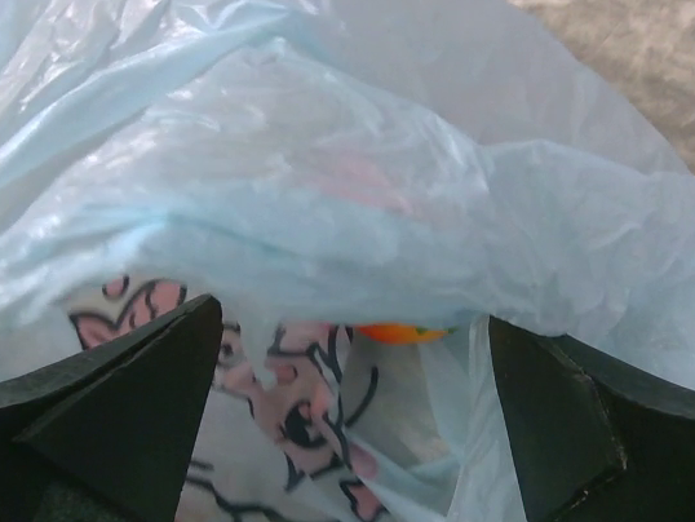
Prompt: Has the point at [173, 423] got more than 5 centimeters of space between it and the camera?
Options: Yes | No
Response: Yes

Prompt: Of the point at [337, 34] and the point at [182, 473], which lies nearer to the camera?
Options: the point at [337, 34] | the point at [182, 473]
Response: the point at [182, 473]

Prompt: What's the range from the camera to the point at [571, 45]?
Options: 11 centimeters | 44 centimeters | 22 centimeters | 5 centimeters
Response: 22 centimeters

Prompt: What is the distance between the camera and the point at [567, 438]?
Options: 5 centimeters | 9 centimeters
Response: 9 centimeters

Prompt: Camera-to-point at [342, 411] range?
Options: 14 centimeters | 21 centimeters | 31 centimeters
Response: 21 centimeters

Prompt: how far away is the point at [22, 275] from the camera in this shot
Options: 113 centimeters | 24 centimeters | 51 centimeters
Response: 24 centimeters

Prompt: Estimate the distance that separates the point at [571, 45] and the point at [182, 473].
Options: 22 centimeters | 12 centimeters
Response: 22 centimeters

